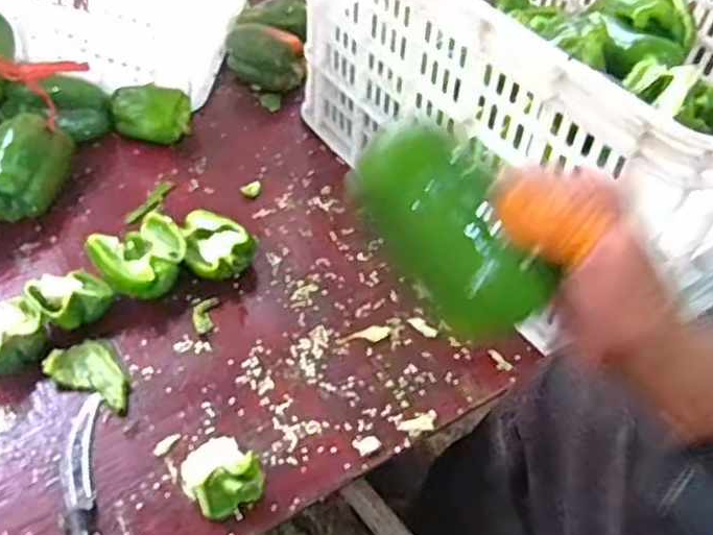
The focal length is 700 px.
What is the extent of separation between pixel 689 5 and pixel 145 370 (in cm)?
68.6

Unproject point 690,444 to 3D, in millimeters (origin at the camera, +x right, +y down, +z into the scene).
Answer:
(155, 82, 326)

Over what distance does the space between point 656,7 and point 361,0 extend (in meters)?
0.301

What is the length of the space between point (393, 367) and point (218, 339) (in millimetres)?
169

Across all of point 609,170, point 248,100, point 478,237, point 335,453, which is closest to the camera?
point 478,237

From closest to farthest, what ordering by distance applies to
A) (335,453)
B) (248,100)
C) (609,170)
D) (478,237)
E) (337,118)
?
(478,237)
(609,170)
(335,453)
(337,118)
(248,100)

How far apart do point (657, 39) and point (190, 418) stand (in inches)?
22.90

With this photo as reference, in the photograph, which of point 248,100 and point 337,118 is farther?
point 248,100

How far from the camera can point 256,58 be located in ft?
2.992

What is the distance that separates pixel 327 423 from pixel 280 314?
0.130 m

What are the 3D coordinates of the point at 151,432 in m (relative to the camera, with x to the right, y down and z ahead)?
(-0.177, 0.143, 0.600)

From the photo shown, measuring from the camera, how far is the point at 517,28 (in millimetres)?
548

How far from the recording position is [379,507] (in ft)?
2.082

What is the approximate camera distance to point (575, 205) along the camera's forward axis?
29.9 centimetres

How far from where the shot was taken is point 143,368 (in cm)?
63.9

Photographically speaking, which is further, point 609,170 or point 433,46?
point 433,46

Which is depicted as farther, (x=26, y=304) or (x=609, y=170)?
(x=26, y=304)

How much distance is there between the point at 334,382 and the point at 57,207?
38.9 cm

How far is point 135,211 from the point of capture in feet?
2.536

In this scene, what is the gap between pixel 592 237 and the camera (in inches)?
11.64

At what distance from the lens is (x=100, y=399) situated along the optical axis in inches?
24.23

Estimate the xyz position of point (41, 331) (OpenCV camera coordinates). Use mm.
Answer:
(-286, 58, 628)

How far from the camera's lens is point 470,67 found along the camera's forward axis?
0.615 meters
